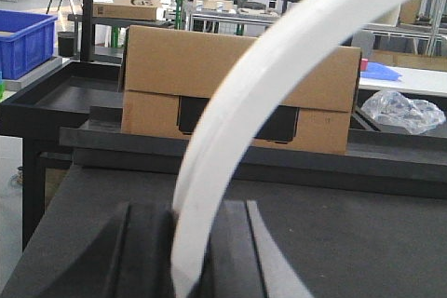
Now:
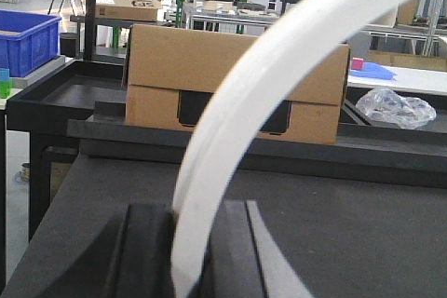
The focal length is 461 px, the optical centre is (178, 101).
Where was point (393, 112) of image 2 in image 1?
[400, 115]
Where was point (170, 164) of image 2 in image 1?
[169, 175]
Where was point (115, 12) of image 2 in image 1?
[114, 11]
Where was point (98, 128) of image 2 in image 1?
[92, 137]
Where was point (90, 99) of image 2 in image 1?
[87, 102]
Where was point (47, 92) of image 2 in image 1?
[41, 95]
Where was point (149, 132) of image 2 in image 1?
[147, 141]
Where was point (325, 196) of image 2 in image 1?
[335, 209]
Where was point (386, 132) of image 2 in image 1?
[397, 139]
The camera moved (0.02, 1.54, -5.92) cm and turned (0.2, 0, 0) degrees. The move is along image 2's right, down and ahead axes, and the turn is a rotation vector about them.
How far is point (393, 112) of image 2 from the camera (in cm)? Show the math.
Match in image 1: (400, 115)
Lens distortion: small
Without the rotation = (400, 115) rotated by (-0.2, 0, 0) degrees = (400, 117)
Disparity in x = 400 - 393 = 7 px, too small to triangulate
Estimated depth ~ 170.3 cm
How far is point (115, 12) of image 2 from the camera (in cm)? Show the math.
Match in image 1: (114, 11)
Lens distortion: small
Without the rotation = (114, 11) rotated by (-0.2, 0, 0) degrees = (114, 13)
Disparity in x = 114 - 115 = -1 px, too small to triangulate
Estimated depth ~ 304.0 cm
